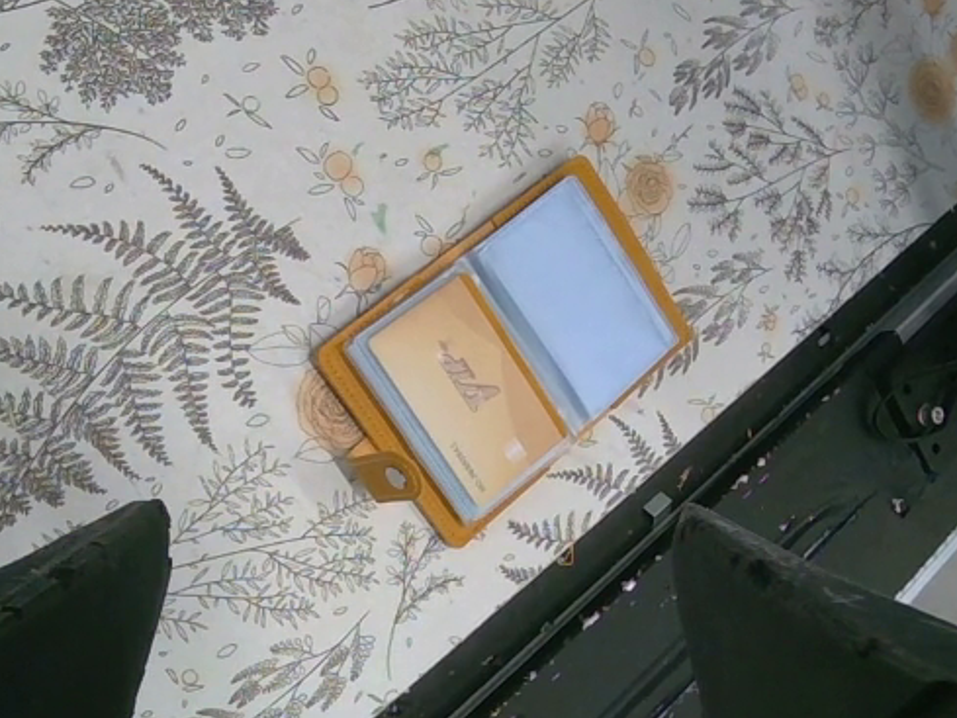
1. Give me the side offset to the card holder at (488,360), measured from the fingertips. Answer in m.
About 0.028 m to the right.
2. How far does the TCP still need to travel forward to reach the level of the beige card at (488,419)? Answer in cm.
Estimated 14.6 cm.
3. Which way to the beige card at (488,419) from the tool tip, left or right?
Easy: right.
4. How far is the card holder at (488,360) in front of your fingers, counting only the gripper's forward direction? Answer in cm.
About 16.5 cm, forward only.
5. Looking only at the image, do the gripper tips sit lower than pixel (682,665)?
No.
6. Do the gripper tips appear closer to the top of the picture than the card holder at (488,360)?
No.
